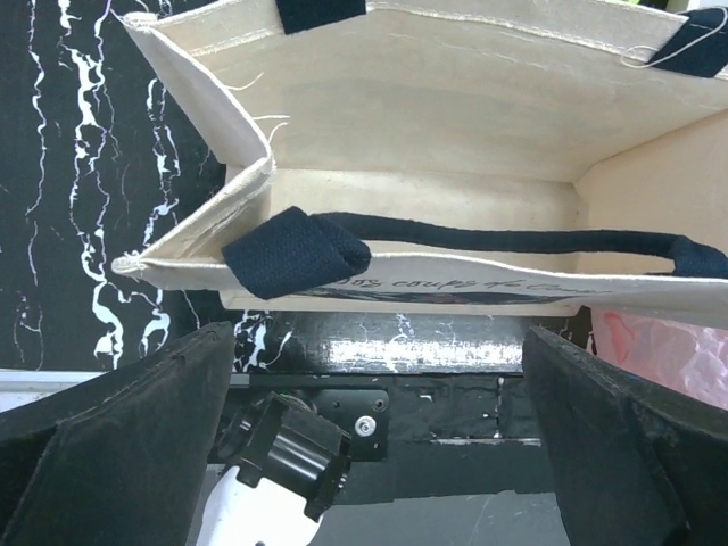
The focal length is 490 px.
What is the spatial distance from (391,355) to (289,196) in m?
0.17

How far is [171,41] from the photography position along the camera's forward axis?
7.79 inches

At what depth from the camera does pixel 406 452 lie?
0.47 meters

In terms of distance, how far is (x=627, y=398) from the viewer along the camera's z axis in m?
0.09

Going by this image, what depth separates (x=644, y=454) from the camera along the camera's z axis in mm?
79

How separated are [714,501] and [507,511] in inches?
18.88

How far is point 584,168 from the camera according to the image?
1.413 feet

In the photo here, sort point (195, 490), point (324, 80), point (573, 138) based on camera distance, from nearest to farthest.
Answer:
point (195, 490)
point (324, 80)
point (573, 138)

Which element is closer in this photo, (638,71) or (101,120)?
(638,71)

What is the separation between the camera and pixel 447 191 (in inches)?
18.13

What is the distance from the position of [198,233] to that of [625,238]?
21.3 cm

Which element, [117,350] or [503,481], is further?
[503,481]

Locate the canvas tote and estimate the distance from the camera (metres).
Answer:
(502,137), 0.375 metres

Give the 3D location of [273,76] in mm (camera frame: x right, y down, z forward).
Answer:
(-48, -105, 265)

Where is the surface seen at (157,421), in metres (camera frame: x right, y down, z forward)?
(-0.042, 0.031, 0.102)

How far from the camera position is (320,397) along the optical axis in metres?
0.46

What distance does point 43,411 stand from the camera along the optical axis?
83 mm
